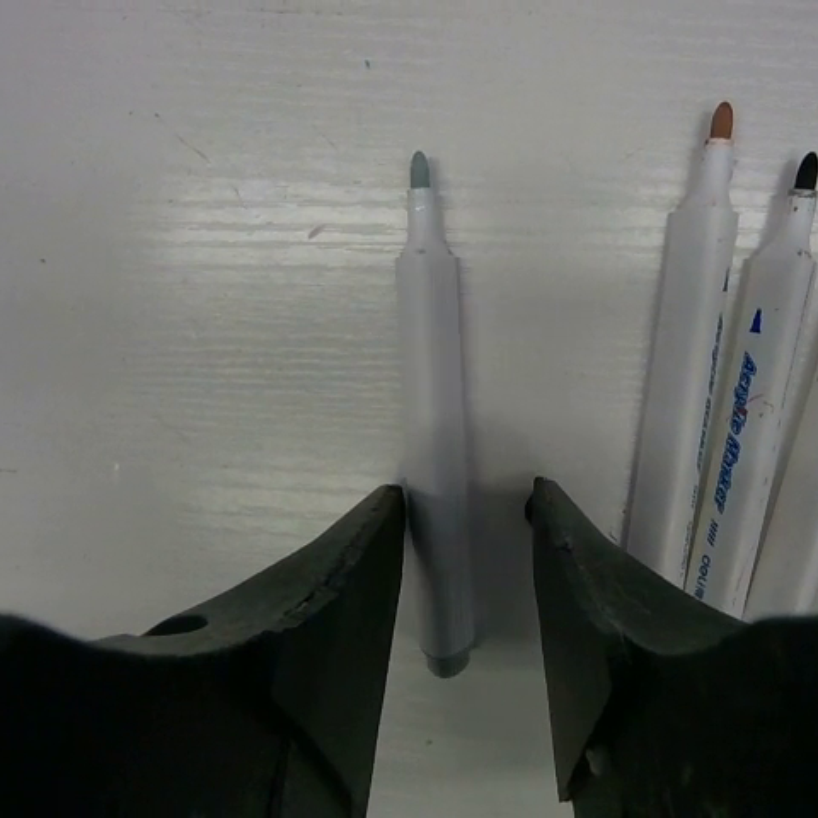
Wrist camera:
The pen near (428, 282) is approximately 13 millimetres in width.
In the real world, the longest dimension of the pen near (428, 282) is about 115 millimetres.
